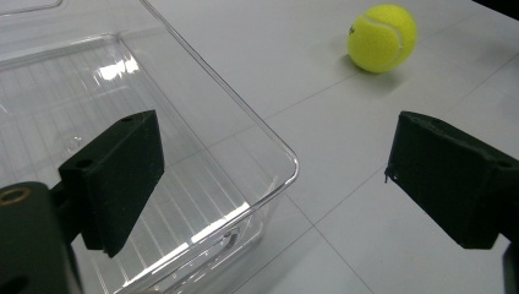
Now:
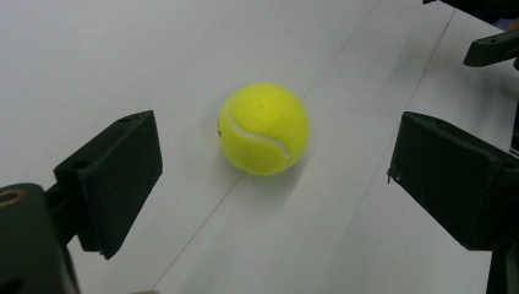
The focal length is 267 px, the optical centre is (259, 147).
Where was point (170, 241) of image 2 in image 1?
[306, 88]
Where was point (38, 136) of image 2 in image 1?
[230, 23]
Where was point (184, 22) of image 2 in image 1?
out of view
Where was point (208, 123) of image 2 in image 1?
[333, 44]
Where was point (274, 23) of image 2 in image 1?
hidden
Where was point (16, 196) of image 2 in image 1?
on the gripper
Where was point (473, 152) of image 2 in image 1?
on the gripper
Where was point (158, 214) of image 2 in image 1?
[298, 74]
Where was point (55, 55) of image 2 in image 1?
out of view
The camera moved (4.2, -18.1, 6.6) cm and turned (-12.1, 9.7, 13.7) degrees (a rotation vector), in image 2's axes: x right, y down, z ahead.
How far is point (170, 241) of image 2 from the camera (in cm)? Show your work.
Match in image 1: (306, 88)
Lens distortion: small
With the camera's turn undone = (306, 88) rotated by (12.1, -9.7, -13.7) degrees = (239, 22)
Disparity in y = 22 − 241 = -219 px
Pixels from centre = 22 − 147 = -125 px
Depth = (focal length × move down − pixels from centre × move ahead) ÷ disparity = (267 × (-18.1) − (-125) × 6.6) ÷ (-219) = (-4832.7 − (-825)) ÷ (-219) = -4007.7 ÷ (-219) = 18.3 cm
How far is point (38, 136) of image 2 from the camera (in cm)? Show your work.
Match in image 1: (230, 23)
Lens distortion: small
With the camera's turn undone = (230, 23) rotated by (12.1, -9.7, -13.7) degrees = (134, -43)
Disparity in y = -43 − 136 = -179 px
Pixels from centre = -43 − 147 = -190 px
Depth = (focal length × move down − pixels from centre × move ahead) ÷ disparity = (267 × (-18.1) − (-190) × 6.6) ÷ (-179) = (-4832.7 − (-1254)) ÷ (-179) = -3578.7 ÷ (-179) = 20.0 cm
